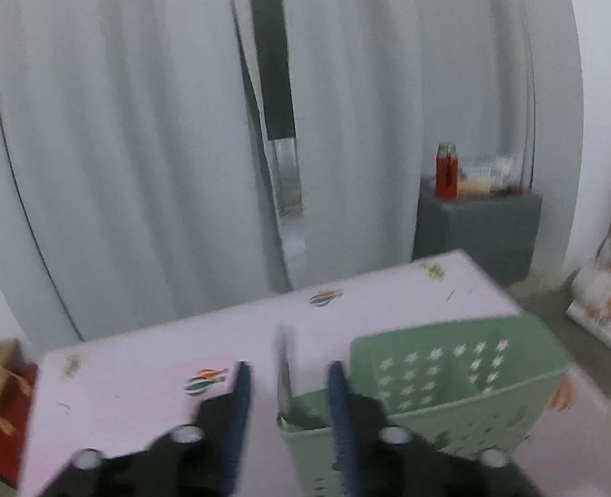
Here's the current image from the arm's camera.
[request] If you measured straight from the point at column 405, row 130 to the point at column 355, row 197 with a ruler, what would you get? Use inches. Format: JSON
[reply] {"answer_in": 11.5}
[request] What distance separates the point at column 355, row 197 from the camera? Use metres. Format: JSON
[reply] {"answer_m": 1.115}
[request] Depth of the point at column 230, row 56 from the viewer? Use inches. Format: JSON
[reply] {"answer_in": 32.5}
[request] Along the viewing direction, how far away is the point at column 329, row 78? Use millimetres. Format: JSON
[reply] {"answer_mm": 936}
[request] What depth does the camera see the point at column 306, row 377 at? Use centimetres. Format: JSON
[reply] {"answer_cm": 35.7}
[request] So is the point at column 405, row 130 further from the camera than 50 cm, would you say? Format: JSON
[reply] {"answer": true}
